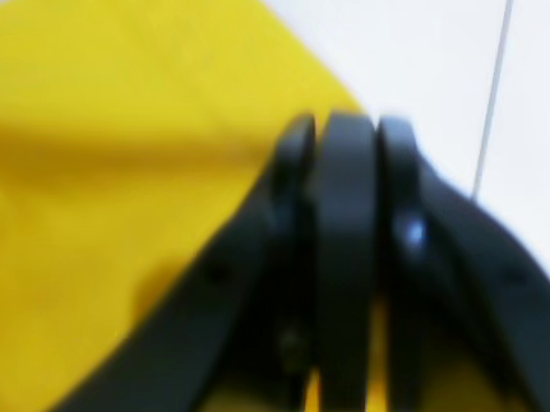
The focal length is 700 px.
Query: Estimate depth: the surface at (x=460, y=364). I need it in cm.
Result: 8.2 centimeters
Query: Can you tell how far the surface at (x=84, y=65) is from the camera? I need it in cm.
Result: 17.9 centimeters
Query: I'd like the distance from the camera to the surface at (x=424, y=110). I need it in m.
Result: 0.180 meters
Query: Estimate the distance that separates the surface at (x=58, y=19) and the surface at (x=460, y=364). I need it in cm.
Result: 14.0 centimeters
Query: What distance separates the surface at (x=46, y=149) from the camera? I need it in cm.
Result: 17.4 centimeters
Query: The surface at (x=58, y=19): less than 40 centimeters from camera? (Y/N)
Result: Y
